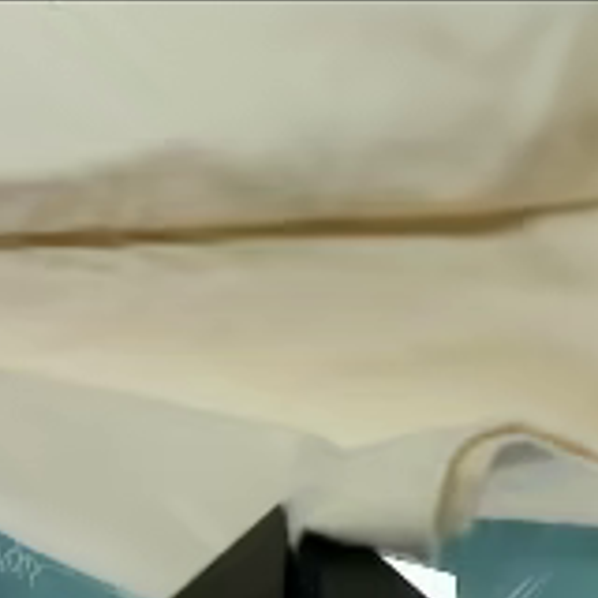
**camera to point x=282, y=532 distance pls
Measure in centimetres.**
From the viewpoint of this photo, point x=282, y=532 is 17.1 centimetres away.

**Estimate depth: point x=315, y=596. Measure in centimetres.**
The z-distance from the camera to point x=315, y=596 is 15.5 centimetres.

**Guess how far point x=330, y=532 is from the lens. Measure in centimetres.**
Measured from the camera, point x=330, y=532 is 17.0 centimetres away.

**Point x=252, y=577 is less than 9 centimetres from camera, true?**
No.

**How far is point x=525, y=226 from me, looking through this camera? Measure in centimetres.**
Judging by eye, point x=525, y=226 is 23.2 centimetres from the camera.

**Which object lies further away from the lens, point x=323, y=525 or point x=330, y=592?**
Seen from the camera, of point x=323, y=525 and point x=330, y=592 the further one is point x=323, y=525.

